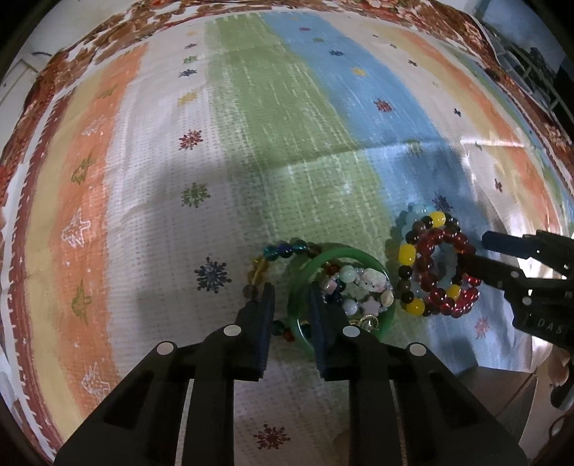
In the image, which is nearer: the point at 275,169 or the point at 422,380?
the point at 422,380

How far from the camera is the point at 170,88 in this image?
0.178m

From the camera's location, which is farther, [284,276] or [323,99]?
[323,99]

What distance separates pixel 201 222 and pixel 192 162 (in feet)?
0.173

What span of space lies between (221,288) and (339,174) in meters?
0.114

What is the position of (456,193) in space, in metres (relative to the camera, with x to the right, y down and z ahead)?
(0.156, -0.042, 0.163)

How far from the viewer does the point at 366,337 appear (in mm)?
74

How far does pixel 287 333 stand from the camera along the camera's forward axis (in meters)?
0.125

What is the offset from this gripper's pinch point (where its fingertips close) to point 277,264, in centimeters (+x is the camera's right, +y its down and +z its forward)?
(-0.8, -1.8, 0.6)

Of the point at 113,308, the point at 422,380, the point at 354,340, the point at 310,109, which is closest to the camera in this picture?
the point at 422,380

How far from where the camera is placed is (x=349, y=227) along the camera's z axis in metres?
0.147

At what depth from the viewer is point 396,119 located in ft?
0.595

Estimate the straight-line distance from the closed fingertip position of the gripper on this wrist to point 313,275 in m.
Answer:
0.018

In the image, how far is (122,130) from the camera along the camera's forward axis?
0.159 meters

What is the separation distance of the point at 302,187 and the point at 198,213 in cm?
7.4

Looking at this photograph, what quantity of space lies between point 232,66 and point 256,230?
0.667 ft

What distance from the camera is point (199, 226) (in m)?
0.139

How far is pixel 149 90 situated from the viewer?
0.178 meters

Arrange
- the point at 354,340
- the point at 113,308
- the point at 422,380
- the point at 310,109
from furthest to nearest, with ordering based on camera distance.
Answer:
the point at 310,109 > the point at 113,308 > the point at 354,340 > the point at 422,380

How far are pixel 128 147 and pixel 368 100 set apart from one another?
242 millimetres

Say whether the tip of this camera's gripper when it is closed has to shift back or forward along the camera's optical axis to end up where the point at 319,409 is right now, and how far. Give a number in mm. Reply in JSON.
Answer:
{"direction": "back", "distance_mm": 20}

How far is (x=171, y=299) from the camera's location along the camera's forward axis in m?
0.123

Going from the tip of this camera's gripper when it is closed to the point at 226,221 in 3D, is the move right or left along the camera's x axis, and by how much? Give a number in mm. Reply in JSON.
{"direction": "left", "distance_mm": 42}

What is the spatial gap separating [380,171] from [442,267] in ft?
0.302

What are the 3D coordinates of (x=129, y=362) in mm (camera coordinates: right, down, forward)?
(-113, 88, 105)

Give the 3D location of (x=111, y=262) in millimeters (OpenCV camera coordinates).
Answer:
(-135, 19, 125)

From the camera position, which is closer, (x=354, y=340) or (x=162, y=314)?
(x=354, y=340)
